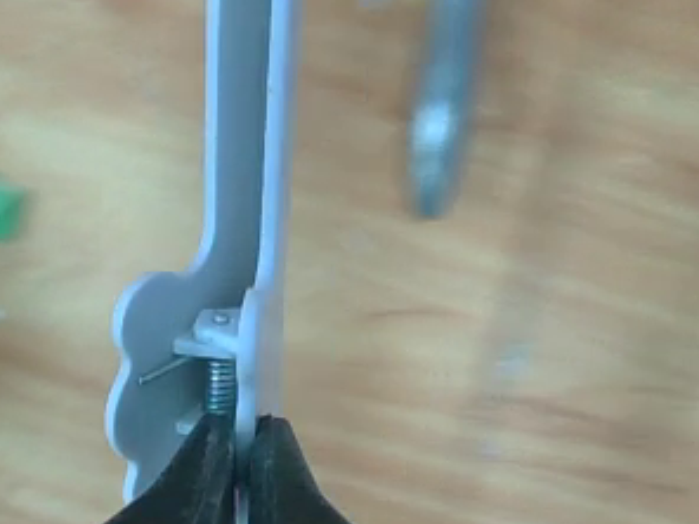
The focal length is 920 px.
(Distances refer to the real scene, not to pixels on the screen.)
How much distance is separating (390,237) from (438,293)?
1.02 inches

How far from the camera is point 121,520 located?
95 millimetres

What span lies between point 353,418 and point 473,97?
119mm

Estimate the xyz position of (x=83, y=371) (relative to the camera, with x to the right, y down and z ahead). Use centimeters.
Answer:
(-9.8, 4.1, 33.2)

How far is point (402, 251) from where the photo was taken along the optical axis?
0.33 m

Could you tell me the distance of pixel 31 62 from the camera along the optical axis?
33.2cm

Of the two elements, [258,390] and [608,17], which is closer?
[258,390]

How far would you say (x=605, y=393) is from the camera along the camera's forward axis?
32.2cm

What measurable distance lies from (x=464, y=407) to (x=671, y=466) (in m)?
0.07

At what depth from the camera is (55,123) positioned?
13.05 inches

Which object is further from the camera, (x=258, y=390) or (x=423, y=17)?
(x=423, y=17)

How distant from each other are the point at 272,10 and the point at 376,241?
191 mm

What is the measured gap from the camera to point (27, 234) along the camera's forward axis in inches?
13.09

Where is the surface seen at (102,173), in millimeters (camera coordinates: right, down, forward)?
(-90, -32, 331)

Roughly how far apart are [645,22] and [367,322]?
138 mm

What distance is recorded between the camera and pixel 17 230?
0.33m

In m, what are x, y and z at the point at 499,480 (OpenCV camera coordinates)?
(0.053, 0.077, 0.324)

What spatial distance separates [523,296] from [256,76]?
19.6cm

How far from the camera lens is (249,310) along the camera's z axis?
148 millimetres

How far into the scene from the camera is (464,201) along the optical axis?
32.4 centimetres

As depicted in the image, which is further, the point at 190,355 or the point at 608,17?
the point at 608,17
